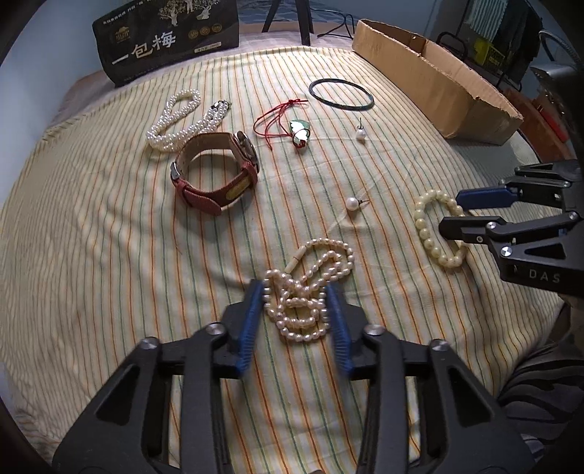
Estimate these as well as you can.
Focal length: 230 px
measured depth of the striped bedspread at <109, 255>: 117 millimetres
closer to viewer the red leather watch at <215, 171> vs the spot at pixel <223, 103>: the red leather watch at <215, 171>
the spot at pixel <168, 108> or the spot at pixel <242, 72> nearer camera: the spot at pixel <168, 108>
